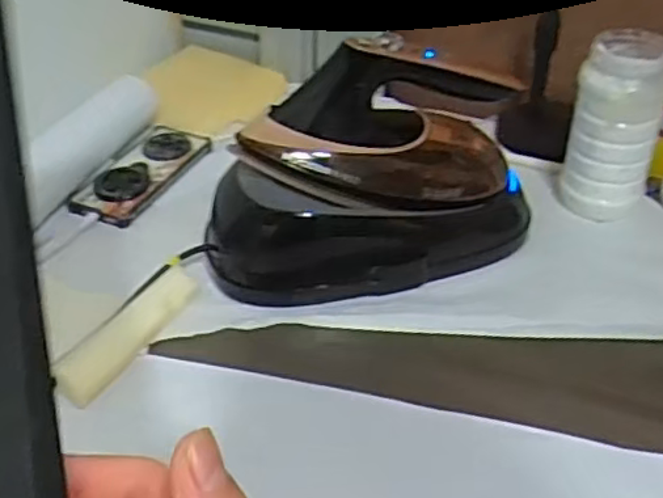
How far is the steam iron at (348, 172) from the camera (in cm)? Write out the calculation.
Edge pixels: (210, 211), (530, 211)
Real size across the view ≈ 27.8 cm
Size in the image = 530 - 210 = 320 px
Focal length ≈ 780 px
Depth = focal length * real size / size in the image = 780 * 27.8 / 320 = 67.8 cm
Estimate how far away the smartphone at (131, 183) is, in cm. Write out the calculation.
Edge pixels: (99, 221), (200, 135)
Real size across the view ≈ 14.2 cm
Size in the image = sqrt((200 - 99)^2 + (221 - 135)^2) = 133 px
Depth = focal length * real size / size in the image = 780 * 14.2 / 133 = 83.3 cm
